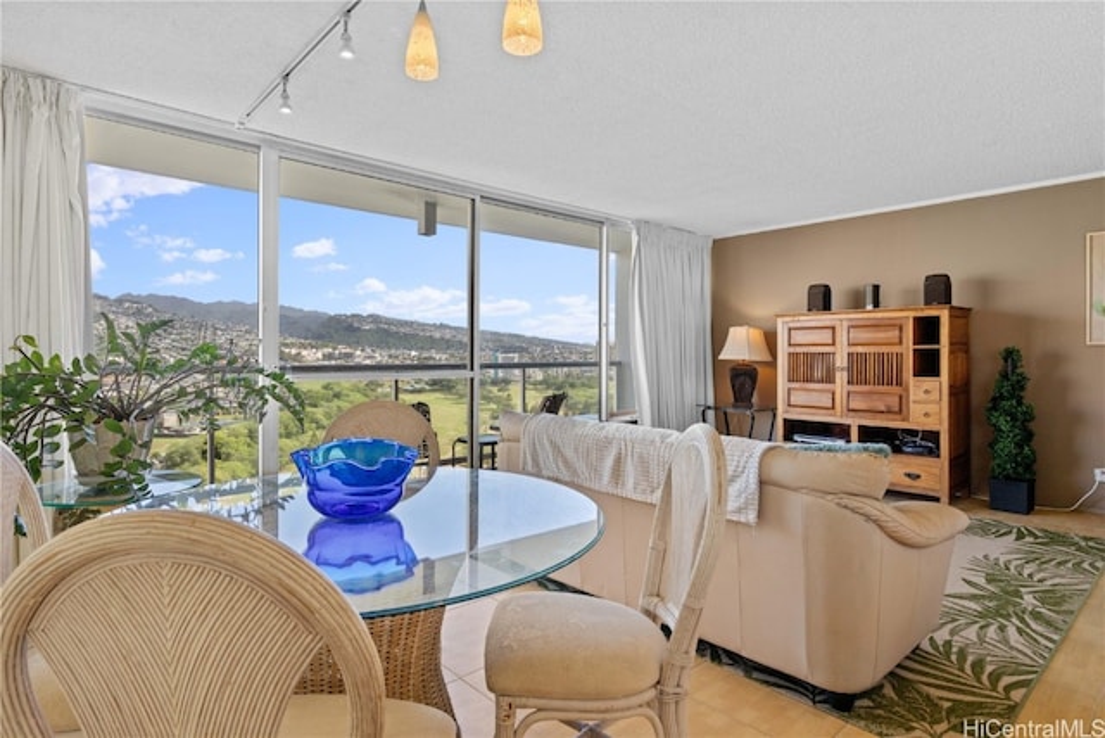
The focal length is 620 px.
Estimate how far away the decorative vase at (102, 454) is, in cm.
208.4
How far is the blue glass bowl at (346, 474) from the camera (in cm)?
154.3
